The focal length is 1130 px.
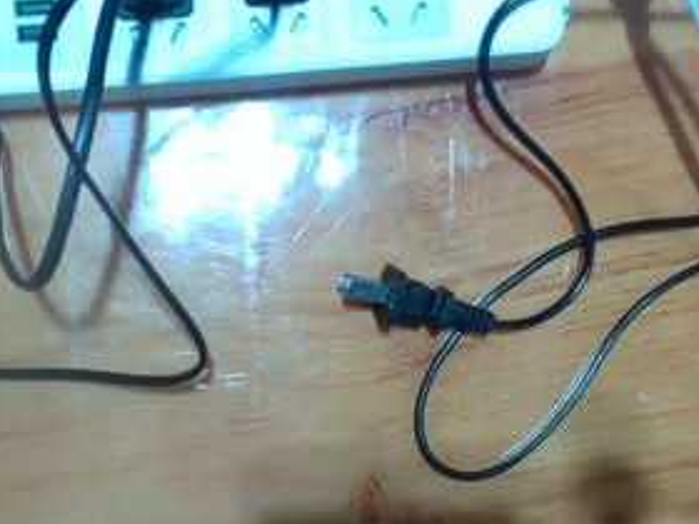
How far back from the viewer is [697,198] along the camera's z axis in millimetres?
439

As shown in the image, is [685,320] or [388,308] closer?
[388,308]

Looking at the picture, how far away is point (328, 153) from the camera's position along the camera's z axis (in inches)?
16.82

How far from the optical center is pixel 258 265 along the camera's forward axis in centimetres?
42.3

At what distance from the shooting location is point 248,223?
42.4 centimetres

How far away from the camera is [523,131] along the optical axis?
418 millimetres

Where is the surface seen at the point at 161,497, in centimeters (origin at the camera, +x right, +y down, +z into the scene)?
(-7.1, 8.9, 41.7)

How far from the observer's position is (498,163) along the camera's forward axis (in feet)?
1.42

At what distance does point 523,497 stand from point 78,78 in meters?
0.22

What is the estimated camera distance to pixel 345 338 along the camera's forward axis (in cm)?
42.5

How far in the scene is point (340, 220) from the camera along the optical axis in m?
0.43

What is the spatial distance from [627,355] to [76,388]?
0.21 meters

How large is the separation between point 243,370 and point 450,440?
0.08m

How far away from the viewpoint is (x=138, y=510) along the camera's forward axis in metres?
0.42

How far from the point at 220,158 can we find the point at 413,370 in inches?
4.24

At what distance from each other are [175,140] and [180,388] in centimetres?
9.3

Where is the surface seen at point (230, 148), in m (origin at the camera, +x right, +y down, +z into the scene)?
(-0.045, -0.043, 0.424)

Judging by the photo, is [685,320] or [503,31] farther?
[685,320]

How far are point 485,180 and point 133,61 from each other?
13.8cm

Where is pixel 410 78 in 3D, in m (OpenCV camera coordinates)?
(0.022, -0.068, 0.431)
